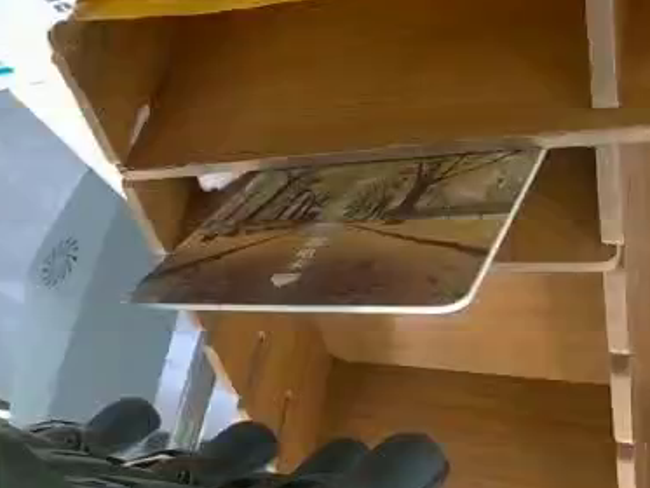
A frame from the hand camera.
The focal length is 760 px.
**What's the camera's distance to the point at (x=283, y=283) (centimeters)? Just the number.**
10

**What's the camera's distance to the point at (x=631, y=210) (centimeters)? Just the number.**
14

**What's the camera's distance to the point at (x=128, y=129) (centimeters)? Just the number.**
16

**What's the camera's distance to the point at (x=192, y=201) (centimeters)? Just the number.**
18

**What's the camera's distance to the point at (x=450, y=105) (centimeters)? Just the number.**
13

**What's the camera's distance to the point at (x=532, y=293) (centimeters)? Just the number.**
21

